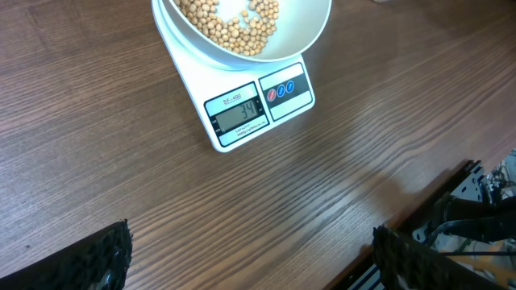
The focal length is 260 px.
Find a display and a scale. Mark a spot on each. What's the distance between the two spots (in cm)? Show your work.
Display: at (239, 115), depth ≈ 29.8 cm
Scale: at (247, 97), depth ≈ 30.1 cm
Gap in the image plane ≈ 2.3 cm
Depth gap = 30.1 − 29.8 = 0.3 cm
Straight-line distance = √(gap in the image plane² + depth gap²) = √(2.3² + 0.3²) = 2.3 cm
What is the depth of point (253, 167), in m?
0.325
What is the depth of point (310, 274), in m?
0.358
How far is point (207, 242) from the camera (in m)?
0.300
